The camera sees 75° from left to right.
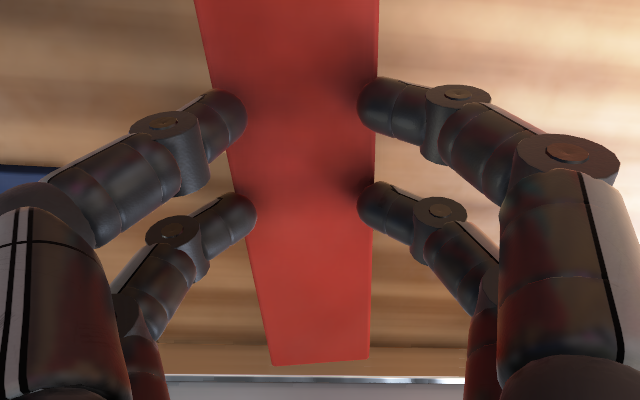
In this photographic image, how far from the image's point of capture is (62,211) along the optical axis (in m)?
0.076

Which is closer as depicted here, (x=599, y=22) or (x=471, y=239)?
(x=471, y=239)

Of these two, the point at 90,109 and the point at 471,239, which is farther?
the point at 90,109

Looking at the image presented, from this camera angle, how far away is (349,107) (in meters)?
0.130

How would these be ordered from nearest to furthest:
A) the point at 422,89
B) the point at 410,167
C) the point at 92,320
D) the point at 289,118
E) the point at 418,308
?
the point at 92,320, the point at 422,89, the point at 289,118, the point at 410,167, the point at 418,308

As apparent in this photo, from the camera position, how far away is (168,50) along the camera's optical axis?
0.708ft

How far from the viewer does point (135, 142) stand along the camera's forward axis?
3.62 inches

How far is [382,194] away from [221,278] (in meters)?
0.208

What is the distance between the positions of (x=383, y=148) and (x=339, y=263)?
0.107 m

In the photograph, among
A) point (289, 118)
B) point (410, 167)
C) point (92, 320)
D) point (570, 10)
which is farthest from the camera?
point (410, 167)

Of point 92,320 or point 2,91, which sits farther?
point 2,91

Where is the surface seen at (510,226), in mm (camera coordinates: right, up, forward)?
(32, -4, 70)

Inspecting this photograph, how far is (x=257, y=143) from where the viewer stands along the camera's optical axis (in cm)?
13.6

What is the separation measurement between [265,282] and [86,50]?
153 mm

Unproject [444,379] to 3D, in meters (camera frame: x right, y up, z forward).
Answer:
(0.105, -0.151, 0.351)

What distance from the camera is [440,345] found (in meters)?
0.373

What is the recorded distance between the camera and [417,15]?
8.33 inches

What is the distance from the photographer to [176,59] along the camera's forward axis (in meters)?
0.218

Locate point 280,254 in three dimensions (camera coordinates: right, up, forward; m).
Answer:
(-0.016, -0.022, 0.165)

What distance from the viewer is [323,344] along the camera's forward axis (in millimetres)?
202

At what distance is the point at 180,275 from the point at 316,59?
72 mm

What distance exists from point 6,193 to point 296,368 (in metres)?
0.304

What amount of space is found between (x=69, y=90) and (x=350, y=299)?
186mm
